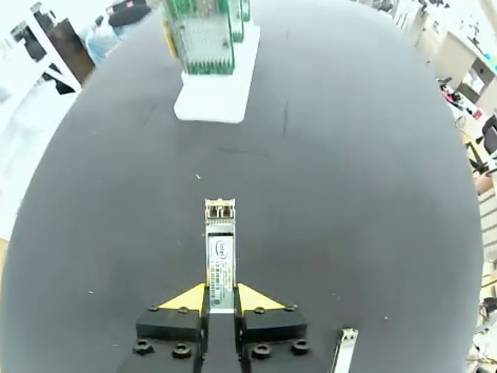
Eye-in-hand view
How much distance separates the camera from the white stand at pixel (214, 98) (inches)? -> approximately 9.5 in
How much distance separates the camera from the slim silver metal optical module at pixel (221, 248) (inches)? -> approximately 4.2 in
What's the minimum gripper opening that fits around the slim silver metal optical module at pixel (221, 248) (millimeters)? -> approximately 14 mm
